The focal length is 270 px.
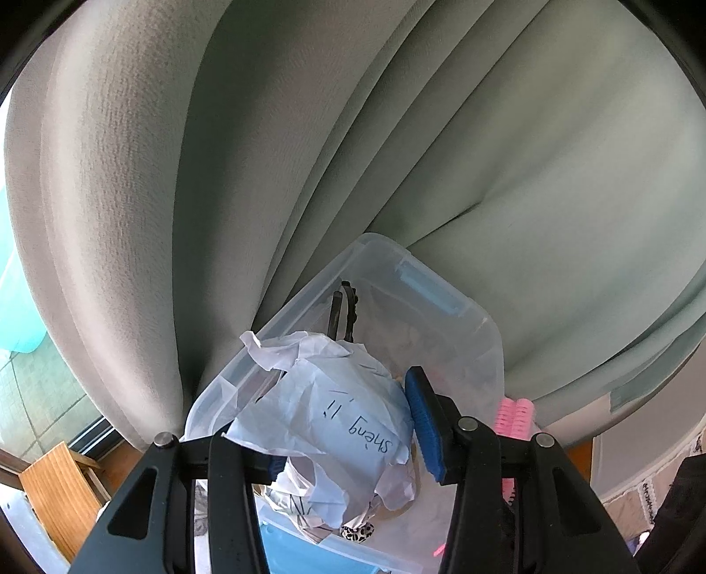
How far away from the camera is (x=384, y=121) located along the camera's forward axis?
0.21 metres

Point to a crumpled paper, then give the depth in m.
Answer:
(340, 411), 0.086 m

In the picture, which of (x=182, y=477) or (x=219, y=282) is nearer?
(x=182, y=477)

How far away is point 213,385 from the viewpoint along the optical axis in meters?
0.12

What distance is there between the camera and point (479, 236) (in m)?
0.32

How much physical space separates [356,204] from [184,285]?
24.7 cm

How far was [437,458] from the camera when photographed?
6.8 cm

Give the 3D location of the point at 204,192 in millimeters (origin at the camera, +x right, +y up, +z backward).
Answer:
(-78, 59, -122)

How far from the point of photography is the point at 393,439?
0.275ft

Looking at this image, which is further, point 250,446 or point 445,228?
point 445,228

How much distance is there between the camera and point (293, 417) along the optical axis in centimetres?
8.3

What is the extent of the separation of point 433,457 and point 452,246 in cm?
33.0

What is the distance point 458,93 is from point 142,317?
0.36 metres

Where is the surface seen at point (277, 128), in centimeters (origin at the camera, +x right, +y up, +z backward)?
(-3.5, 8.4, -10.8)

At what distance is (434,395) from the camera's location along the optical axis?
92 mm

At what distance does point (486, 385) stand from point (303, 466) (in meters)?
0.24

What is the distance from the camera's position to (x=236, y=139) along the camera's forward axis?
0.11 m

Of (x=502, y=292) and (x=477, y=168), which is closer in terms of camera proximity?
(x=477, y=168)
